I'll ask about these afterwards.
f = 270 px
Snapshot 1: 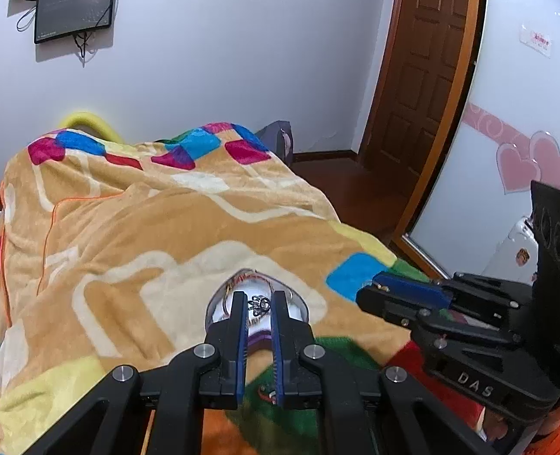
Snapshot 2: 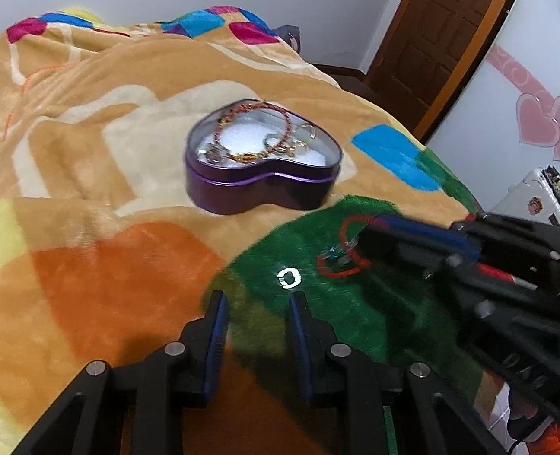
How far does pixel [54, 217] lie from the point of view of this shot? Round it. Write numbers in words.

Four inches

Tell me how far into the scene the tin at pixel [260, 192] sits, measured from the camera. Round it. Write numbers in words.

Six inches

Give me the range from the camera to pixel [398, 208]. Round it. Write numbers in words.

Seven inches

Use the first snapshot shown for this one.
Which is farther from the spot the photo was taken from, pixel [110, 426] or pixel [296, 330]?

Pixel [296, 330]

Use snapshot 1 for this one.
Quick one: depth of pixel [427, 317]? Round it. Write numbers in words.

Five inches

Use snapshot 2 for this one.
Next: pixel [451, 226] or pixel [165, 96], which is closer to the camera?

Pixel [451, 226]

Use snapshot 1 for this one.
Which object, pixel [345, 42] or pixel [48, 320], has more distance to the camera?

Pixel [345, 42]

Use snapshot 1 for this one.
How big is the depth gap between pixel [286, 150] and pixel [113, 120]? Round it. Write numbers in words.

Sixteen inches

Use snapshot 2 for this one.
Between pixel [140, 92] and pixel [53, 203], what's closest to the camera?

Pixel [53, 203]

